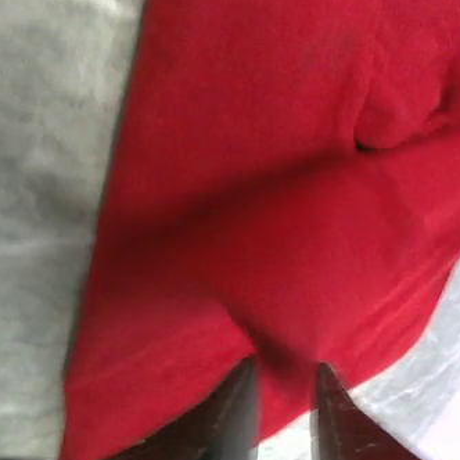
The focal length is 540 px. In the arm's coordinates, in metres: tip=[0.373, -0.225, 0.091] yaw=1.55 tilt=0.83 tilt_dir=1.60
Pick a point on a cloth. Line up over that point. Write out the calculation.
Cloth: pixel (331, 129)
Where the gripper would land: (139, 254)
Error right in the image ≈ 0.083 m
Error up in the image ≈ 0.016 m
Image right, in the arm's axes = (cos(yaw), sin(yaw)) = (cos(1.55), sin(1.55)) = (0.021, 1.000)
Image up, in the arm's axes = (-sin(yaw), cos(yaw)) = (-1.000, 0.021)
Move = error right × image right + error up × image up = 0.083 × (0.021, 1.000) + 0.016 × (-1.000, 0.021) = (-0.014, 0.083) m
Goal = tip + move = (0.373, -0.225) + (-0.014, 0.083) = (0.359, -0.142) m
Distance to move = √((-0.014)² + 0.083²) = 0.084 m
Lined up already (within 0.02 m)? 0.084 ≥ 0.02, so no
